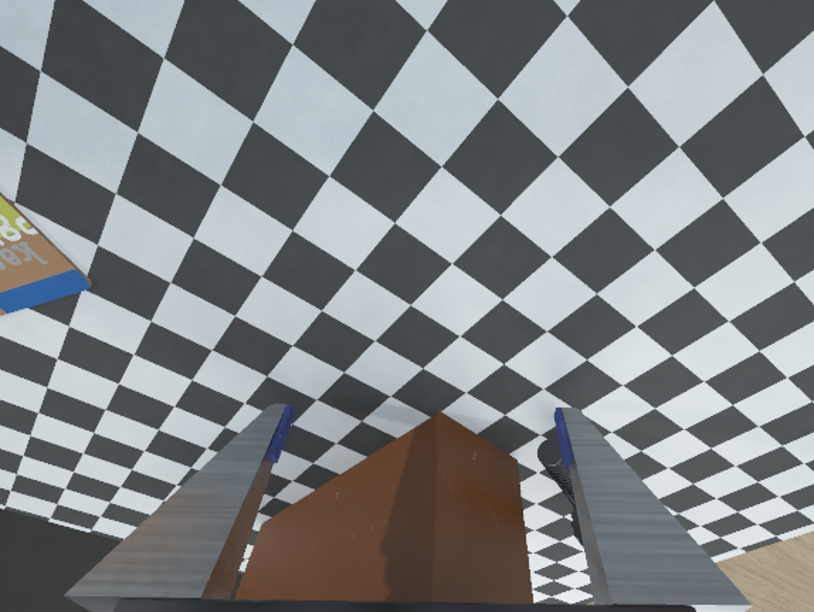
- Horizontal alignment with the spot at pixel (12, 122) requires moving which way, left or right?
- left
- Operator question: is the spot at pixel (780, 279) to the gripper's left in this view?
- no
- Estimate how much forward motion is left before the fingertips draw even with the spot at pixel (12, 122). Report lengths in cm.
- 0.9 cm
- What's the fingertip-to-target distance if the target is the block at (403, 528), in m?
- 0.035 m
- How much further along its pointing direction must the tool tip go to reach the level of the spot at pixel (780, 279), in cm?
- 0.7 cm
